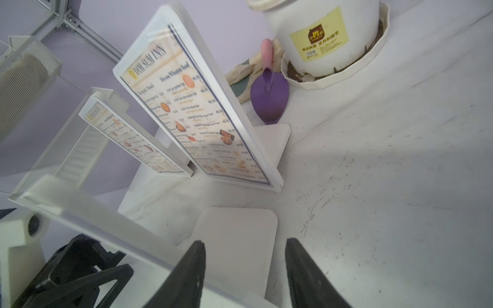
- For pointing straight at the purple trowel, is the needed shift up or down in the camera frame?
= up
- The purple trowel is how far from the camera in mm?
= 313
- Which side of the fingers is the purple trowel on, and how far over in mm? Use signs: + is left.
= -45
